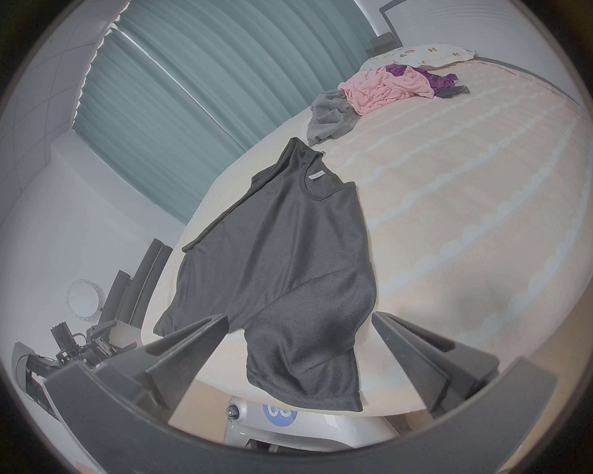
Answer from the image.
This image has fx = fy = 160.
Compared with pixel 346,236, is pixel 289,258 closer to the camera? (Y/N)
Answer: N.
Compared with pixel 248,151, is pixel 216,321 closer to the camera? (Y/N)
Answer: Y.
Compared with pixel 354,115, is pixel 340,367 closer to the camera? (Y/N)
Answer: Y.
Please give distance of pixel 216,321 from pixel 346,236. Use millimeters.
Answer: Around 159 mm, point to point.
